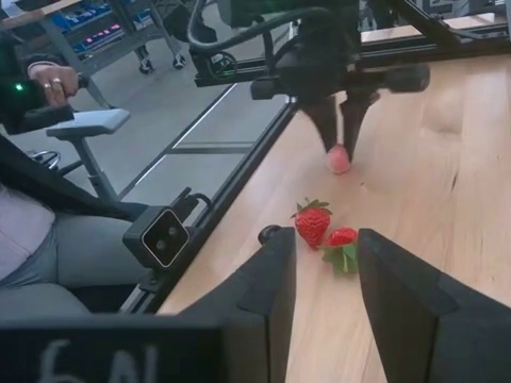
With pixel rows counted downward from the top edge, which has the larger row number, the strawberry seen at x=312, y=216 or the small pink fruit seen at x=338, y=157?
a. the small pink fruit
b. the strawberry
b. the strawberry
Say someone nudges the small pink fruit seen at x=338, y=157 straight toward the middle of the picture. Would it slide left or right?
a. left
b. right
a. left
